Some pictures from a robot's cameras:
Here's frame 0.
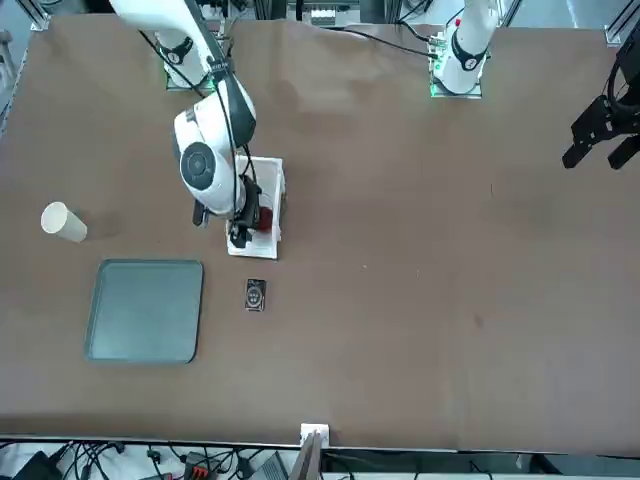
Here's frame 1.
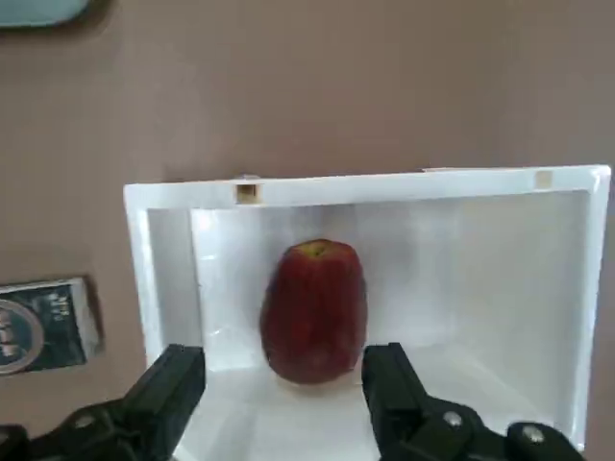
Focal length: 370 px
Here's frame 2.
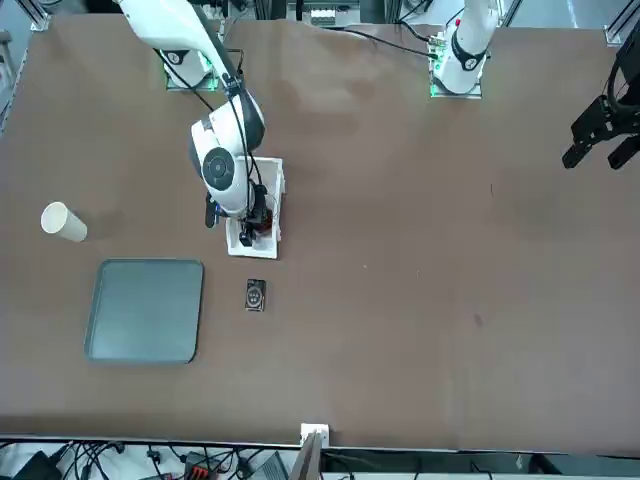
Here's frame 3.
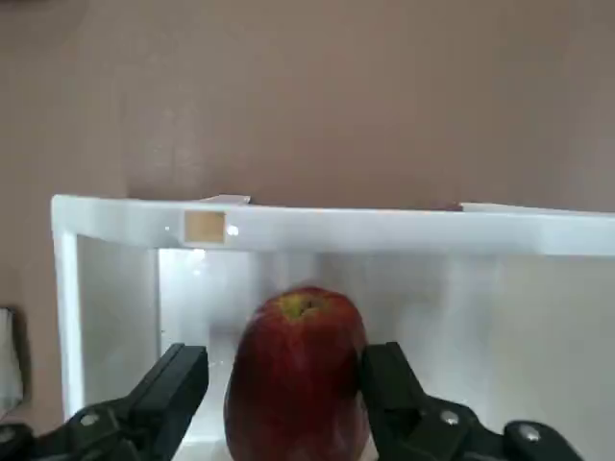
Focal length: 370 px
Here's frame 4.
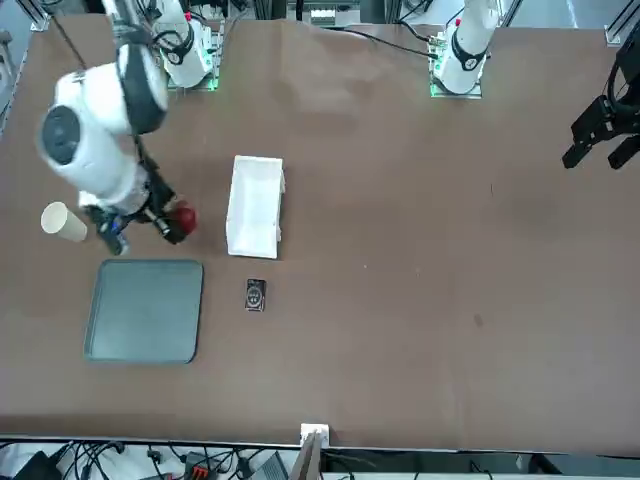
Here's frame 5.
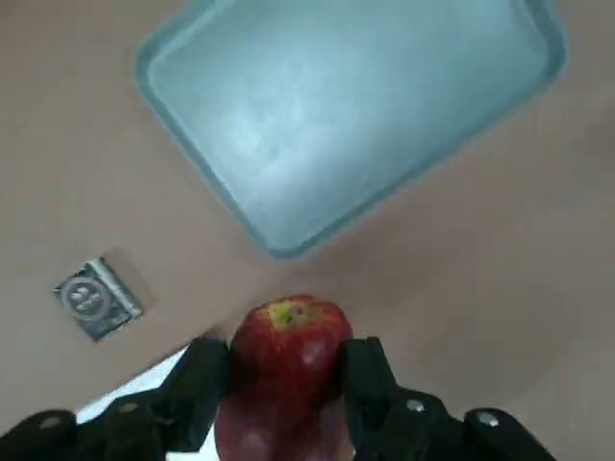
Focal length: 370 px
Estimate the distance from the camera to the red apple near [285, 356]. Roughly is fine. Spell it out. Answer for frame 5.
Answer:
one hundred twenty-five millimetres
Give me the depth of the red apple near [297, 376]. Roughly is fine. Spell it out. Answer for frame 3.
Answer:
one hundred twenty-six millimetres
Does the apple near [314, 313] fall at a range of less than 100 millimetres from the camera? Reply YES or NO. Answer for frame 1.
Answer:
NO
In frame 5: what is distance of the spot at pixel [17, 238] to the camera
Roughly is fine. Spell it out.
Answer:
three hundred eighty-nine millimetres
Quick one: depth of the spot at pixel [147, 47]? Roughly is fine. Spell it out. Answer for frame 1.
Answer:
two hundred thirty-two millimetres
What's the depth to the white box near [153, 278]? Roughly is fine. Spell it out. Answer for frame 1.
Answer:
one hundred ninety-five millimetres
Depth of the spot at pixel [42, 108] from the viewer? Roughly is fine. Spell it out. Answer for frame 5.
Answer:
three hundred sixty-five millimetres
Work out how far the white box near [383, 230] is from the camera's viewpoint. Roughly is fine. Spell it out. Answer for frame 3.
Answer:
ninety-six millimetres
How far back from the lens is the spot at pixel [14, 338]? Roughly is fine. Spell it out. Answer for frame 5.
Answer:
four hundred ten millimetres
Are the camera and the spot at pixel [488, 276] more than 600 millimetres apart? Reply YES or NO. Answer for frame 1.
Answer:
NO
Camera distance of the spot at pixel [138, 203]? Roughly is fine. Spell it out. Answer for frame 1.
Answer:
one hundred eighty-five millimetres
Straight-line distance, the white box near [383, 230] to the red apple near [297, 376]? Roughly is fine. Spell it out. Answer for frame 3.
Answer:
sixty-two millimetres
